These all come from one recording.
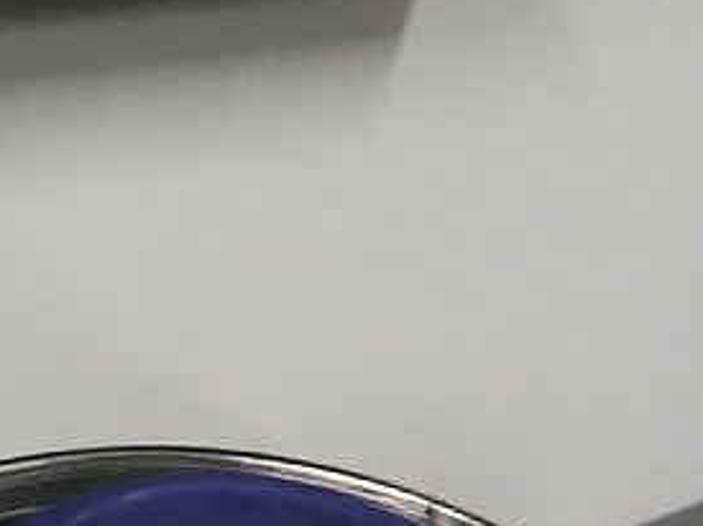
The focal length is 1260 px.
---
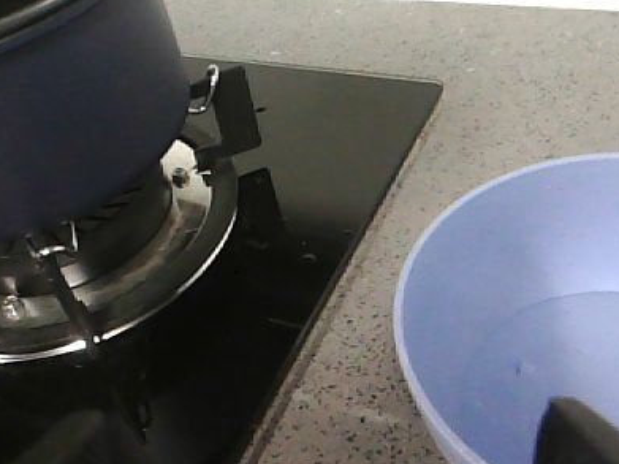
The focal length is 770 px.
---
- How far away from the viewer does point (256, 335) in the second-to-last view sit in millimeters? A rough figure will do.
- 468 mm.
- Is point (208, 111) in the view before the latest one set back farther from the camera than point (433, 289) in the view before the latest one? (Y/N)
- N.
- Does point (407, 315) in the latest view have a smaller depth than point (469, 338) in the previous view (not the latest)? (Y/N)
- Y.
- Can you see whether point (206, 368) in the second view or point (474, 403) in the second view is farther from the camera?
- Point (206, 368) in the second view.
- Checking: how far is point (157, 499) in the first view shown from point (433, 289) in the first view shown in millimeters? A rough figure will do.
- 396 mm.
